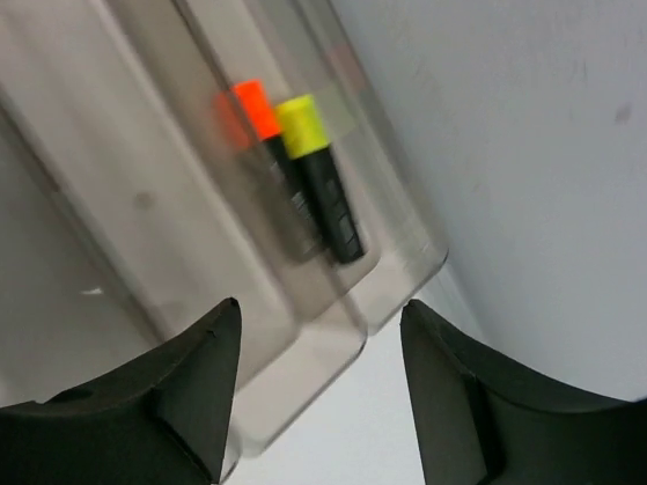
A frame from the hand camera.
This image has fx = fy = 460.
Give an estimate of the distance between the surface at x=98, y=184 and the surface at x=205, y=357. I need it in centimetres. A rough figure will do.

15

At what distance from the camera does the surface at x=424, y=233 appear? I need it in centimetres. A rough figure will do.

35

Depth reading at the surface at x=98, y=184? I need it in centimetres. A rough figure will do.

22

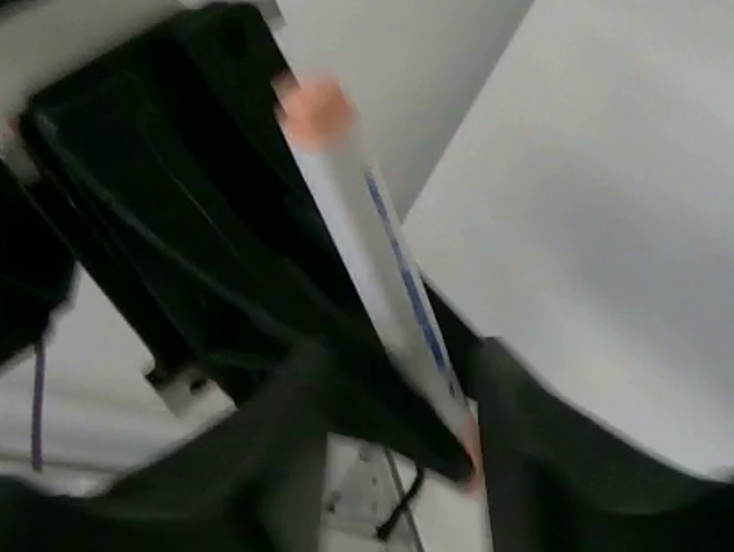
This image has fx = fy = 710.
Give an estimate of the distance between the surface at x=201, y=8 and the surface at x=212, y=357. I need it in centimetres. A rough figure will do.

9

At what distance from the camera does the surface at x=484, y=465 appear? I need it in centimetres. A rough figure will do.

13

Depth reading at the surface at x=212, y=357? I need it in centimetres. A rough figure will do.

19

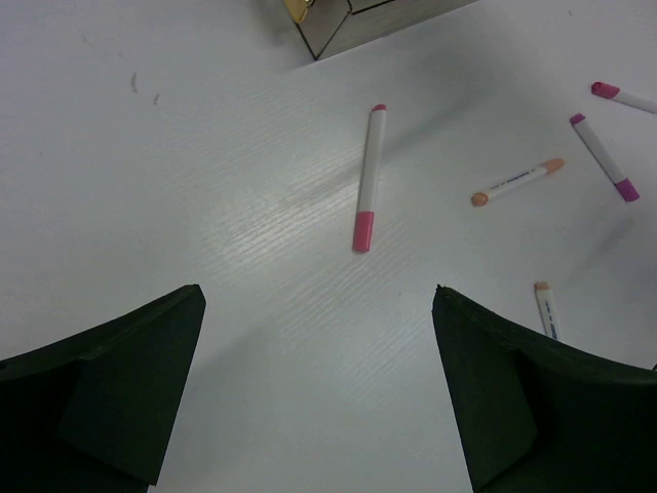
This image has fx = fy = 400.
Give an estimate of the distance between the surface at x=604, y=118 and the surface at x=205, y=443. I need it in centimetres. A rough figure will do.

52

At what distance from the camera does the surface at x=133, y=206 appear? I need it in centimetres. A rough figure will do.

26

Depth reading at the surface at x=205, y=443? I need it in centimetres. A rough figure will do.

26

